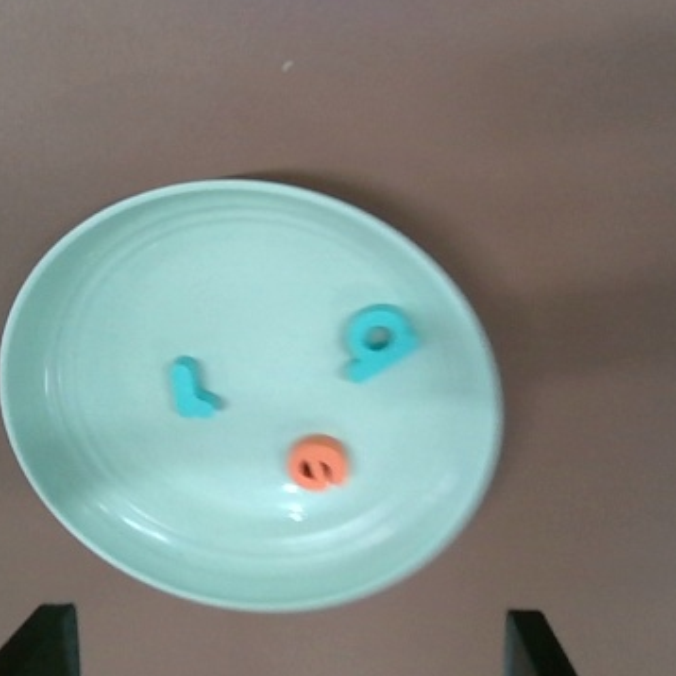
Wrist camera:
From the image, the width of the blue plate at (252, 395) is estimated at 8 inches.
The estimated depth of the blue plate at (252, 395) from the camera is 12 inches.
